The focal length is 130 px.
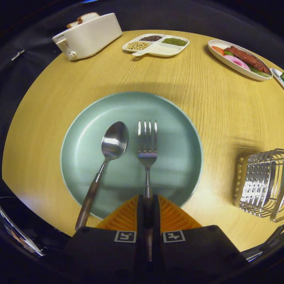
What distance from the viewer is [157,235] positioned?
65 millimetres

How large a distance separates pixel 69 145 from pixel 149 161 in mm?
126

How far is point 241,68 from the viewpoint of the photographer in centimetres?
17.1

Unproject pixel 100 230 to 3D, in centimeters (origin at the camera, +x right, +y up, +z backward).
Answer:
(-2.8, -6.6, -6.2)

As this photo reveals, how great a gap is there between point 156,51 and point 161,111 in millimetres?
198

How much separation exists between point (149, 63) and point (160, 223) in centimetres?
30.6

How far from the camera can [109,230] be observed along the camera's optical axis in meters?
0.063

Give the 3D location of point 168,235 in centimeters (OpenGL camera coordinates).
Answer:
(1.5, -6.5, -5.7)

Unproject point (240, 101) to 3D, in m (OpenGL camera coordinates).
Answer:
(0.181, 0.088, -0.176)

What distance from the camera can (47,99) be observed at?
260 millimetres

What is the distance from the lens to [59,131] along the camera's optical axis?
22.0 centimetres

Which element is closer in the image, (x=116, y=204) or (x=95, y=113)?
(x=116, y=204)

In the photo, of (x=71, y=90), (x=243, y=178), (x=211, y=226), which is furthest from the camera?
(x=71, y=90)

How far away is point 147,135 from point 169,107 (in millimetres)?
55

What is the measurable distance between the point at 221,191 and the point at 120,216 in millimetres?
146

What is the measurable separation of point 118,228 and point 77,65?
43.0cm

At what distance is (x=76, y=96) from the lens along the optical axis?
238 mm

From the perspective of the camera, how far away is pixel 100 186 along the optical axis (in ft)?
0.564

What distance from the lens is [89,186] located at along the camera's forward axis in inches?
6.83

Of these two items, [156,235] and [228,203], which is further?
[228,203]

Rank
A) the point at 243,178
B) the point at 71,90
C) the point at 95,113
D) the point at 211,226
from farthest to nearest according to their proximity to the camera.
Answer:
the point at 71,90 > the point at 95,113 > the point at 243,178 > the point at 211,226

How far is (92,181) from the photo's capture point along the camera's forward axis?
17.6cm
